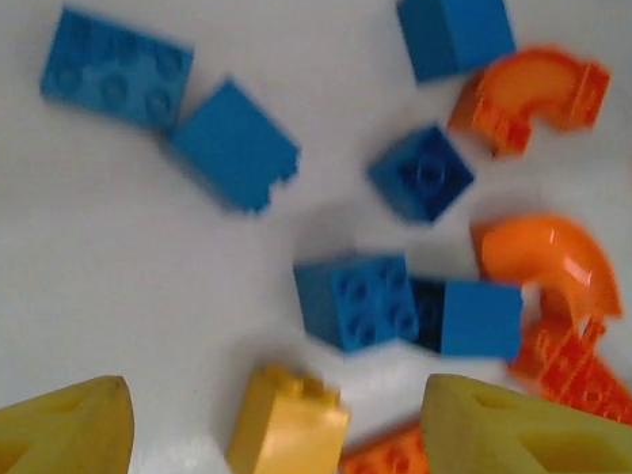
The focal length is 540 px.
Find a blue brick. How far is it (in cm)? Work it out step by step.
Pixel: (111, 69)
Opposite edges: (51, 51), (184, 90)
Apparent span = sqrt((184 - 51)^2 + (90 - 51)^2) = 139 px
Actual span ≈ 4.7 cm
Depth = focal length * actual span / apparent span = 540 * 4.7 / 139 = 18.3 cm
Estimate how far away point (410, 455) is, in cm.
22.8
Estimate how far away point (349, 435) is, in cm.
23.2
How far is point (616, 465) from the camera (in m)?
0.064
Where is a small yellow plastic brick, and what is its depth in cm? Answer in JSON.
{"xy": [292, 421], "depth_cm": 19.0}
